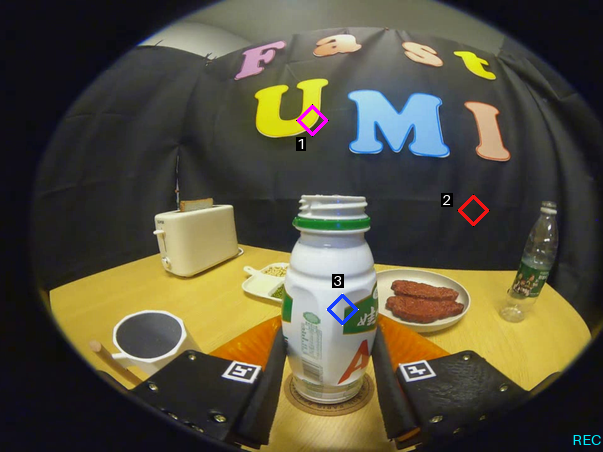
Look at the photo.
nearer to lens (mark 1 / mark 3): mark 3
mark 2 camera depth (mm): 530
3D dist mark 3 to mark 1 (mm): 793
